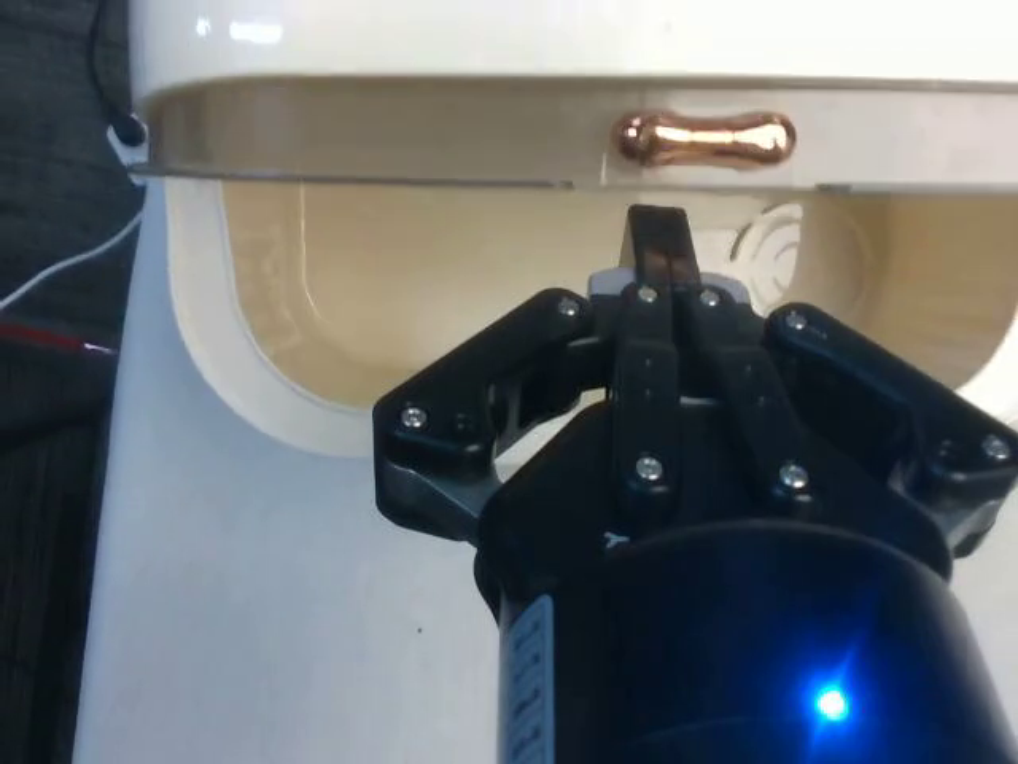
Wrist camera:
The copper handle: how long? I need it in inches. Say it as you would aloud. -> two inches
